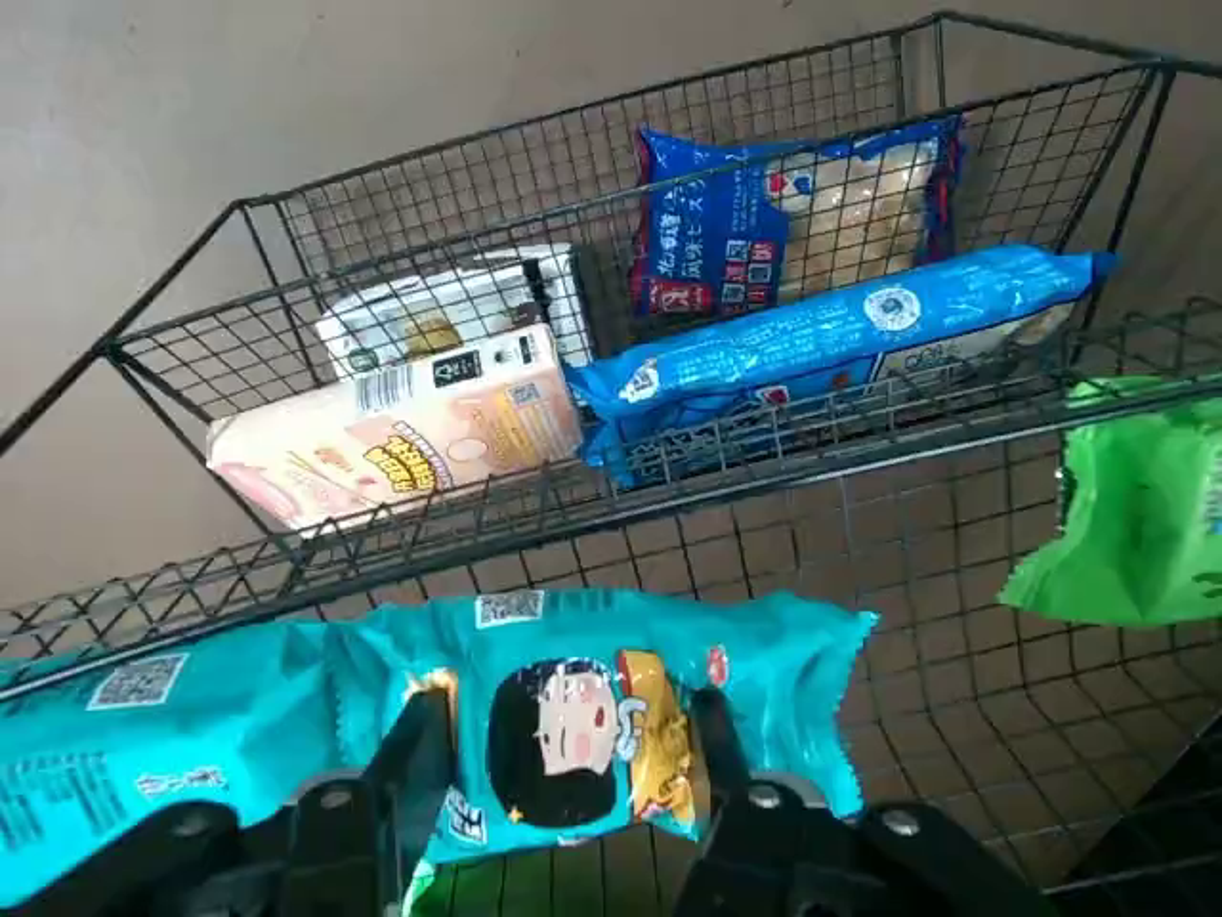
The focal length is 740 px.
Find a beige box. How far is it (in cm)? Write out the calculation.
Position in the image: (396, 434)
Edge pixels: (232, 485), (565, 387)
Size in the image = sqrt((565 - 232)^2 + (485 - 387)^2) = 347 px
Real size ≈ 15.4 cm
Depth = focal length * real size / size in the image = 740 * 15.4 / 347 = 32.8 cm
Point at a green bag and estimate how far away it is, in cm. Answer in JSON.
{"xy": [1135, 562], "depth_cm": 14.6}
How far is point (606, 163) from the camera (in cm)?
46.6
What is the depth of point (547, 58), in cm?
44.5
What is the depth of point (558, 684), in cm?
14.5
